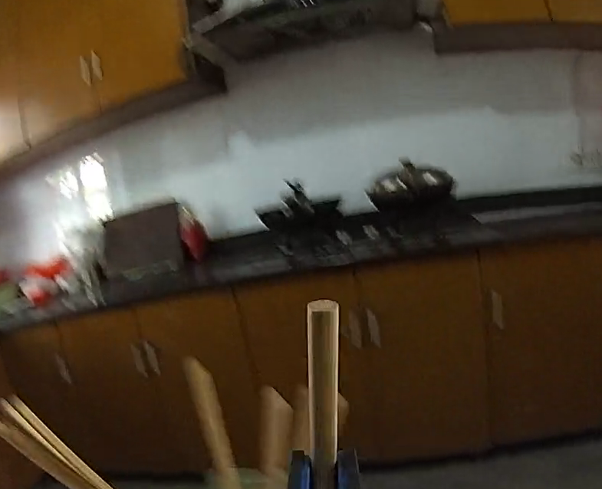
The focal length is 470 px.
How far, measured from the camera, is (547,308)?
1.288 m

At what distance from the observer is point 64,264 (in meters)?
2.137

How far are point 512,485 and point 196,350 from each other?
1109mm

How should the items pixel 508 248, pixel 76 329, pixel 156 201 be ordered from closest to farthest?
pixel 508 248, pixel 76 329, pixel 156 201

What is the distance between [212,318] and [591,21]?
5.556ft

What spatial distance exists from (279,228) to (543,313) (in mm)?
907

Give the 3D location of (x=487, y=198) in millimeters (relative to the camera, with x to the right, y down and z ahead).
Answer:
(741, -210, 1809)

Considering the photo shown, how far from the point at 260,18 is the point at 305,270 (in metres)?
0.862

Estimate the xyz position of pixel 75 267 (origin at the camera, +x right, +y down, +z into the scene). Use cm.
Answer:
(-107.7, 6.6, 209.4)

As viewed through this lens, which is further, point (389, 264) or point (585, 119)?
point (585, 119)

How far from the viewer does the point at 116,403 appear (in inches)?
62.89

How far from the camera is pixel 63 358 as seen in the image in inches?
63.76

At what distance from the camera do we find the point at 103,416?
5.306ft

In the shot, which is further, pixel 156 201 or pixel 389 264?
pixel 156 201

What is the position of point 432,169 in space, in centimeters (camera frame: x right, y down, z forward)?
(43.5, -26.2, 154.2)

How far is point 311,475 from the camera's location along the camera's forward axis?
105 mm

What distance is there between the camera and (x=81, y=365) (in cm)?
160.6

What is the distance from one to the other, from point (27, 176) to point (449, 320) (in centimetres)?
218.0

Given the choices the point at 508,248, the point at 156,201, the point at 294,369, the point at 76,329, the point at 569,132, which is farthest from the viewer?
the point at 156,201

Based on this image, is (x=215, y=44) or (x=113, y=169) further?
(x=113, y=169)

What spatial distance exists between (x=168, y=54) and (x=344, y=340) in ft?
3.940

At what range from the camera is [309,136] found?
193.3cm

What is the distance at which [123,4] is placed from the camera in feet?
5.305
